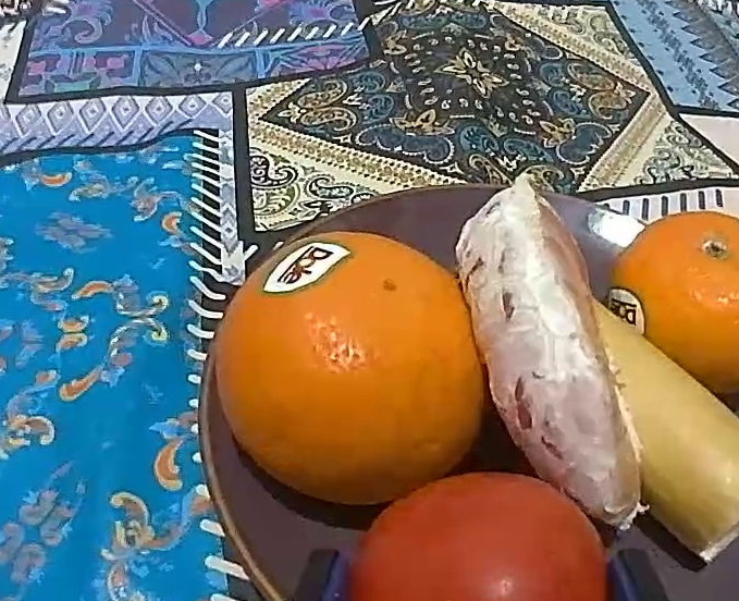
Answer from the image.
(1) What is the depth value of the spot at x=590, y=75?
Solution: 34.8 cm
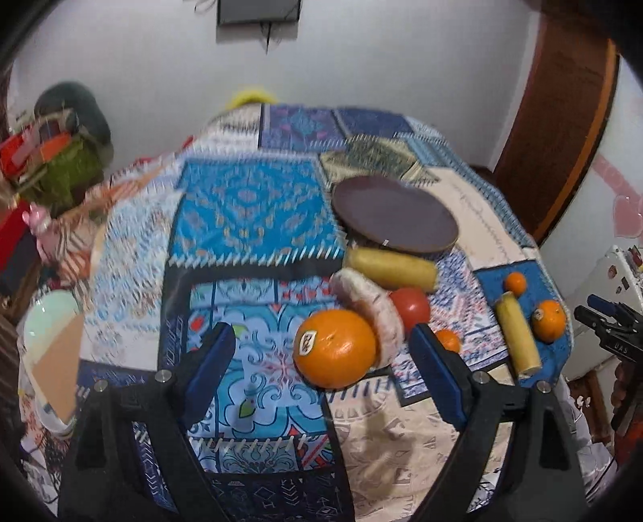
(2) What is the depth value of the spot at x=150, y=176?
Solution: 58.2 cm
